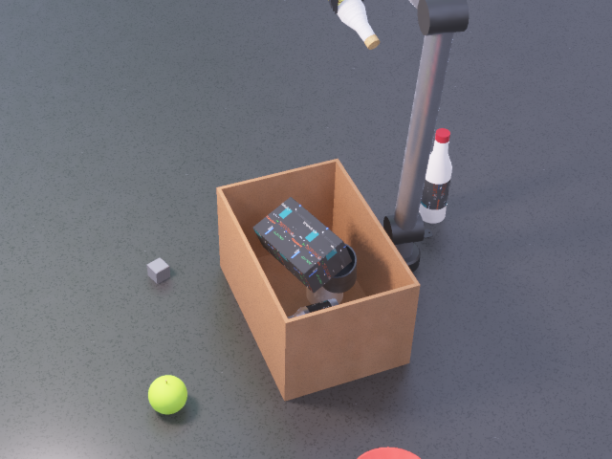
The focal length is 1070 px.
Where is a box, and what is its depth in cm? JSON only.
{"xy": [302, 244], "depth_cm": 199.8}
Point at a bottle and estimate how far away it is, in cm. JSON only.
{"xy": [437, 180], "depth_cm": 228.5}
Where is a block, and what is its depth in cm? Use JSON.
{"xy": [158, 271], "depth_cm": 219.9}
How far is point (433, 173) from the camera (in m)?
2.277
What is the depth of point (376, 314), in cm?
193.7
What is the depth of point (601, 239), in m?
2.346
